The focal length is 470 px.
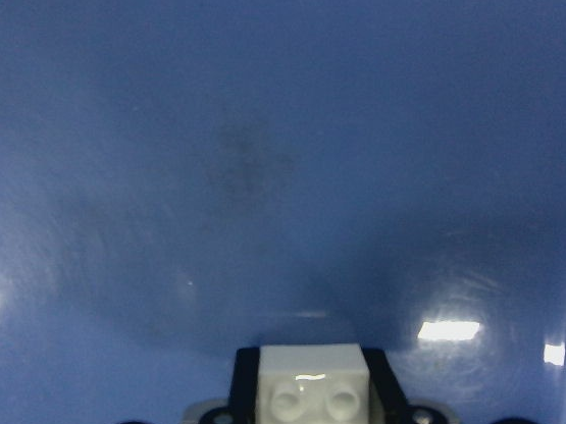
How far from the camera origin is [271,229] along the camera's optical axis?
0.15 meters

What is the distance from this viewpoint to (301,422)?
0.14 meters

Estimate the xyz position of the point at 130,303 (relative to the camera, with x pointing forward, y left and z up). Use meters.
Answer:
(0.159, 0.052, -0.031)

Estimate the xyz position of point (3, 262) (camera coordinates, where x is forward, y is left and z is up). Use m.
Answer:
(0.157, 0.094, -0.017)

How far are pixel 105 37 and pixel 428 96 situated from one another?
0.10 m

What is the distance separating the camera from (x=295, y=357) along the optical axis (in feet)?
0.49

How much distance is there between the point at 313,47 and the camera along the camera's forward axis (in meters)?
0.14

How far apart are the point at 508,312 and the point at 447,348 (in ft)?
0.08

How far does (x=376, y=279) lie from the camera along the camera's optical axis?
0.16 meters

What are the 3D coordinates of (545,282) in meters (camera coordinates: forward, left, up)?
(0.157, -0.086, -0.023)

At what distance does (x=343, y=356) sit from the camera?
14.9cm

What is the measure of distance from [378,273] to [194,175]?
68 millimetres

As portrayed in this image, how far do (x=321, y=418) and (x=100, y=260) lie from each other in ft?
0.29

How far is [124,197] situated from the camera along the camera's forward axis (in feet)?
0.50

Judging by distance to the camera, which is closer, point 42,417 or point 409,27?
point 409,27

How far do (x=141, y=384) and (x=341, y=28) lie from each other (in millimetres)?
136

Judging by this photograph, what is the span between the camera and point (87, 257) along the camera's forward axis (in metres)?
0.16

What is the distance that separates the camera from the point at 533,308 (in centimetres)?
15.9

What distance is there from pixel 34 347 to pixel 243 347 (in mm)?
72

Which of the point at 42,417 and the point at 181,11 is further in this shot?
the point at 42,417
